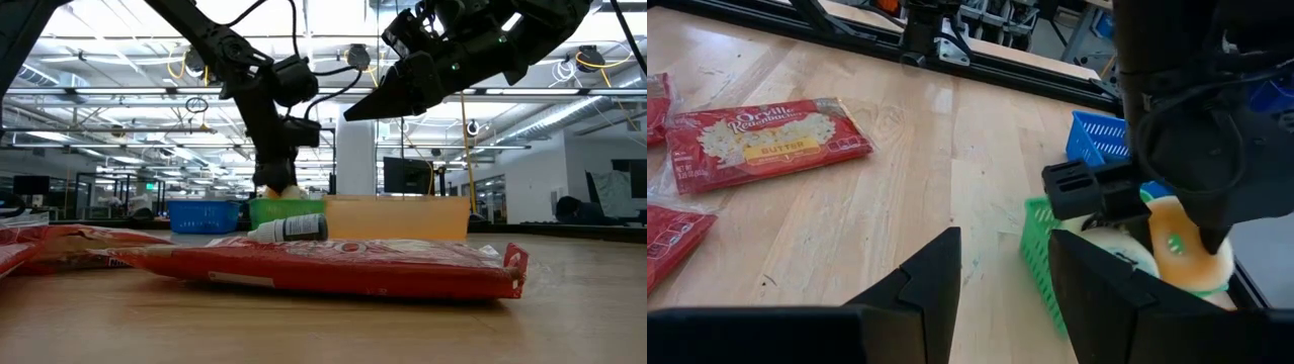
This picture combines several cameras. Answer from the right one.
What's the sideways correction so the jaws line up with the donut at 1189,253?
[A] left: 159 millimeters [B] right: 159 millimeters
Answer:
B
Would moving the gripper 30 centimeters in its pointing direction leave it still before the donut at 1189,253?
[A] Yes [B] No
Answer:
B
